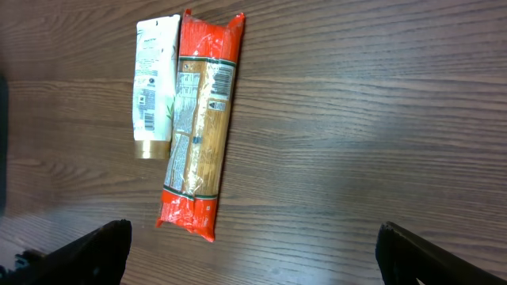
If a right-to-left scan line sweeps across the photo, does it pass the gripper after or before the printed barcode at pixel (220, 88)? before
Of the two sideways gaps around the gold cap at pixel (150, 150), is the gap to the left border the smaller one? yes
